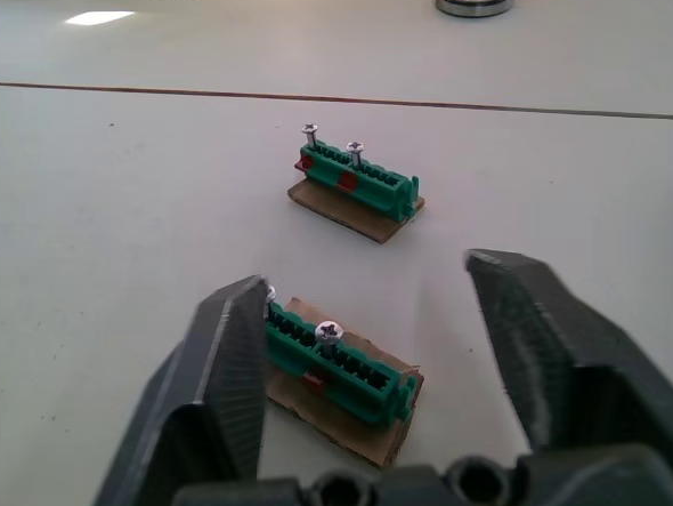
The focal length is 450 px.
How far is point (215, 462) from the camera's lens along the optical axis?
0.067m

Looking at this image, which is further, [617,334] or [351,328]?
[351,328]

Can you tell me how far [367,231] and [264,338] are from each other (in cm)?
6.9

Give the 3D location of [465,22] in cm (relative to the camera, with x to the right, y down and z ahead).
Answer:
(8.4, -15.0, 28.9)

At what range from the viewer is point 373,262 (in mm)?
153

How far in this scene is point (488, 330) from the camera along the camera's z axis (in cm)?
10.1

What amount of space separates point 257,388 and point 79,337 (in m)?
0.081

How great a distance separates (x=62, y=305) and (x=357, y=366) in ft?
0.345

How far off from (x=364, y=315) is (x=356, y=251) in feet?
0.091

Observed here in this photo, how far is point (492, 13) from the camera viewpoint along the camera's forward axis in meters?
0.286

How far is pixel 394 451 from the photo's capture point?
11.1cm

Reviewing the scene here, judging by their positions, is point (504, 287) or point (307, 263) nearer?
point (504, 287)

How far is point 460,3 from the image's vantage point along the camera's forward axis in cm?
28.4

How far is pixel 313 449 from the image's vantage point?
0.384ft

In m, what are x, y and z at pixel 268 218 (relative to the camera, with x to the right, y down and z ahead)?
(-0.026, -0.013, 0.172)

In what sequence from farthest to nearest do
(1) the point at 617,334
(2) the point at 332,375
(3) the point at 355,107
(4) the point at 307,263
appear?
(3) the point at 355,107 > (4) the point at 307,263 > (2) the point at 332,375 > (1) the point at 617,334

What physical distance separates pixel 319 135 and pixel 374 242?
0.229ft

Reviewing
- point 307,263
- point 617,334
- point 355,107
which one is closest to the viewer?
point 617,334

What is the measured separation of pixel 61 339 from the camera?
0.139 m

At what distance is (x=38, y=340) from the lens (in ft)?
0.457

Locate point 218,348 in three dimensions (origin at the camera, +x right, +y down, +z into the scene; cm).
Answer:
(-1.9, 1.6, 7.2)

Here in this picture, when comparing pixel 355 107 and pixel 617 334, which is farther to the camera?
pixel 355 107

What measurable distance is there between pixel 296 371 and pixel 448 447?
0.043 meters
